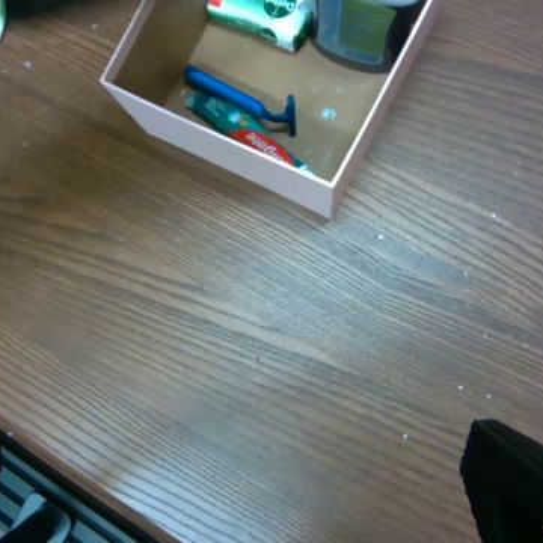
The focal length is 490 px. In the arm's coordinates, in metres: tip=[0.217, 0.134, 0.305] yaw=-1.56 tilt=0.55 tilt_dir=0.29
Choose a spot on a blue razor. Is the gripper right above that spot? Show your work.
Blue razor: at (199, 77)
Where the gripper would land: (289, 350)
Error right in the image ≈ -0.075 m
Error up in the image ≈ 0.235 m
Image right, in the arm's axes = (cos(yaw), sin(yaw)) = (cos(-1.56), sin(-1.56)) = (0.011, -1.000)
Image up, in the arm's axes = (-sin(yaw), cos(yaw)) = (1.000, 0.011)
Move = error right · image right + error up · image up = -0.075 · (0.011, -1.000) + 0.235 · (1.000, 0.011) = (0.234, 0.078) m
New position = tip + move = (0.217, 0.134) + (0.234, 0.078) = (0.451, 0.212) m
Distance to move = √(0.234² + 0.078²) = 0.247 m
Lined up (within 0.02 m)? 0.247 ≥ 0.02, so no
